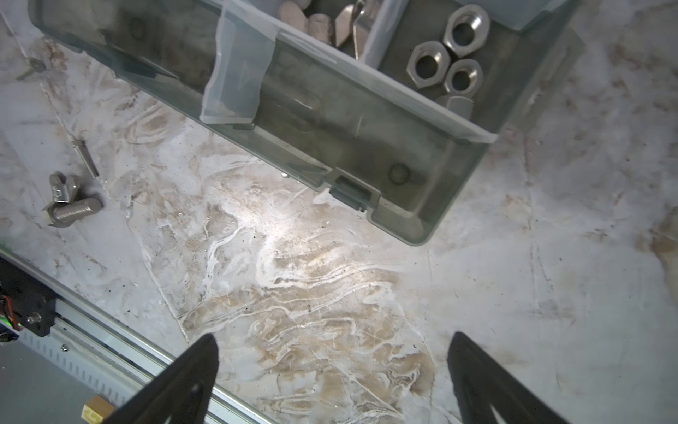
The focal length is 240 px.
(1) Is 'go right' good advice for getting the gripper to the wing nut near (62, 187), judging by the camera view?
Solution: no
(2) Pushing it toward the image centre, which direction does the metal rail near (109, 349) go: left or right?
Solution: right
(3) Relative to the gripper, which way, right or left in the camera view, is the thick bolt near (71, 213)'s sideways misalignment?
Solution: left
